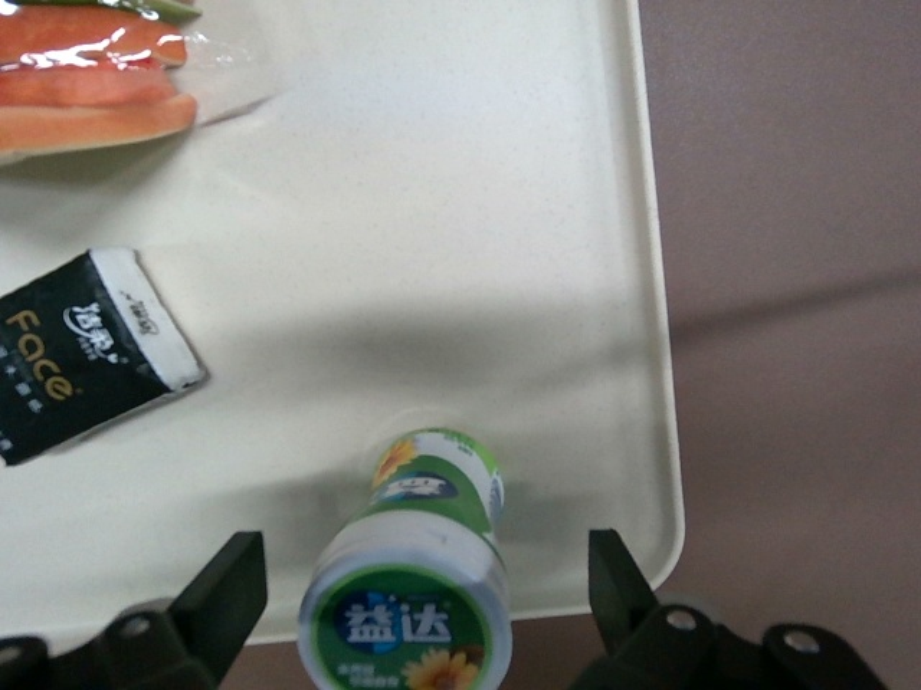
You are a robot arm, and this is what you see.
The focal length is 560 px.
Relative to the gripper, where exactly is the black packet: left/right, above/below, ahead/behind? Left: 11.9 centimeters, then up: 4.6 centimeters, then forward: 3.7 centimeters.
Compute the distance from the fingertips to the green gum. 3.1 centimeters.
